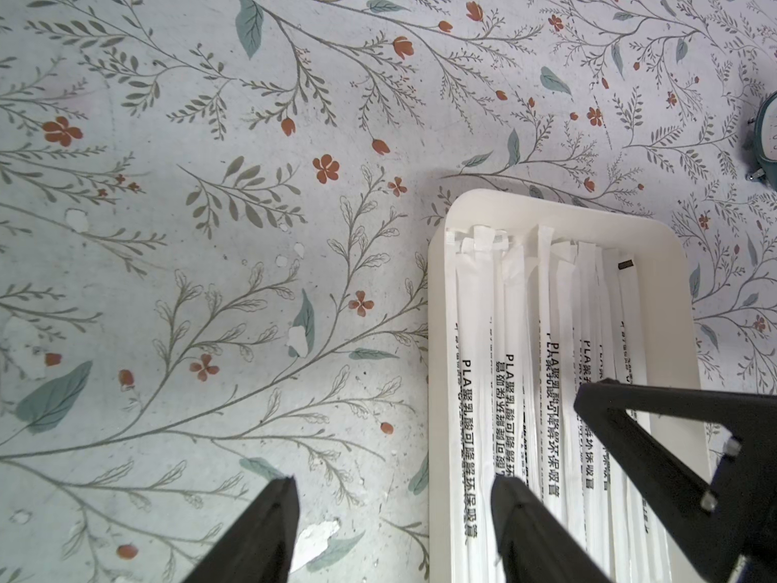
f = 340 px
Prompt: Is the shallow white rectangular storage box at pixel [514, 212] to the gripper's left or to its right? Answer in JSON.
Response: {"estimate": "right"}

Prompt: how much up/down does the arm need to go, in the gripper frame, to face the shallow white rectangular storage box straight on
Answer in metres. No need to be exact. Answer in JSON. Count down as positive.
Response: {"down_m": -0.04}

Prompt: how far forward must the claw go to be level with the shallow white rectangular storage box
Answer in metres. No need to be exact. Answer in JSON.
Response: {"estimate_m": 0.15}

